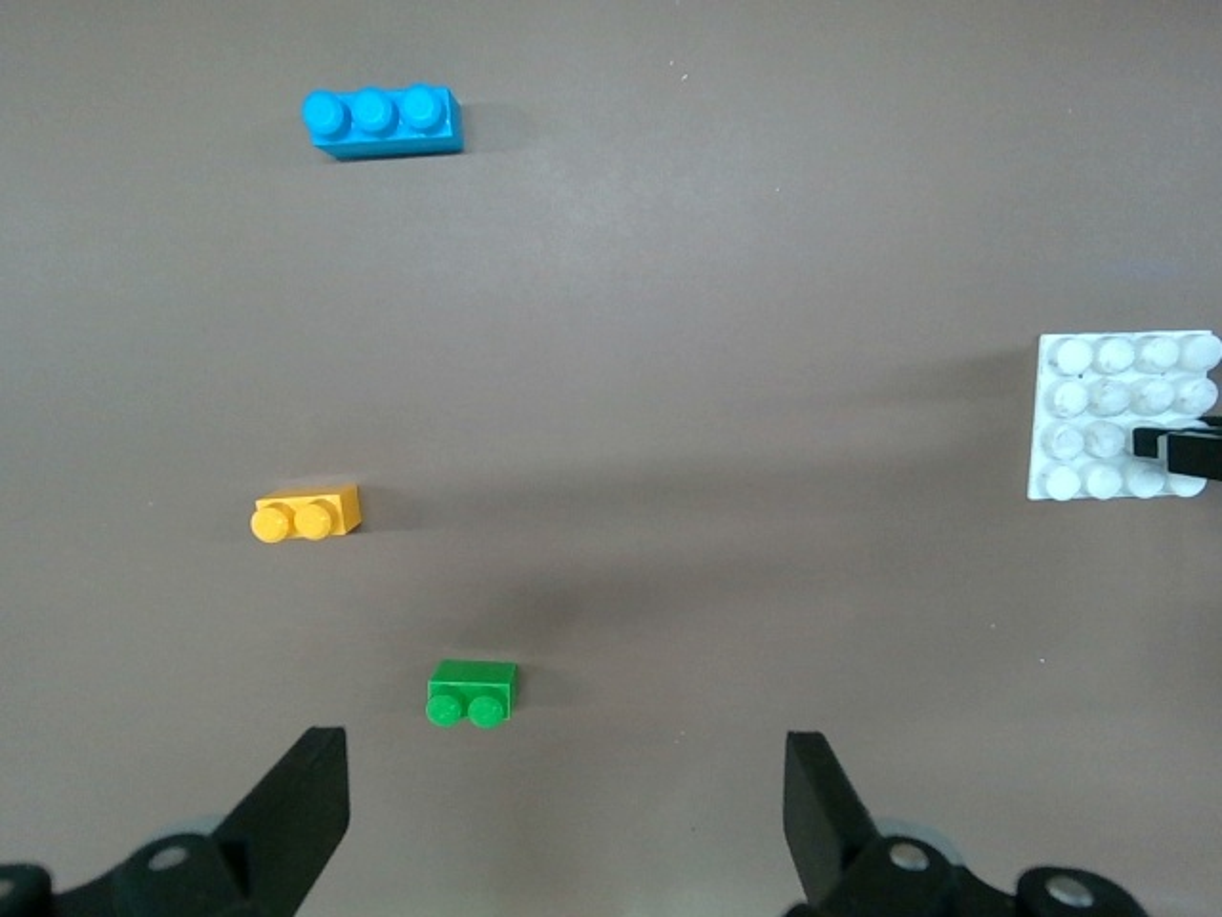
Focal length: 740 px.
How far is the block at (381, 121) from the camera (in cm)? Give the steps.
Real span ≈ 10.0 cm
Edges: (306, 127), (461, 116)
Apparent span = sqrt((461 - 306)^2 + (127 - 116)^2) = 155 px
Depth = focal length * real span / apparent span = 740 * 10.0 / 155 = 47.7 cm
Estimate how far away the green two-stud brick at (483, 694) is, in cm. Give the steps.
Real span ≈ 6.5 cm
Edges: (429, 692), (515, 696)
Apparent span = sqrt((515 - 429)^2 + (696 - 692)^2) = 86 px
Depth = focal length * real span / apparent span = 740 * 6.5 / 86 = 55.9 cm
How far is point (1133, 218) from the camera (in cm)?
53.9
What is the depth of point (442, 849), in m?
0.63
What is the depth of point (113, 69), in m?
0.51
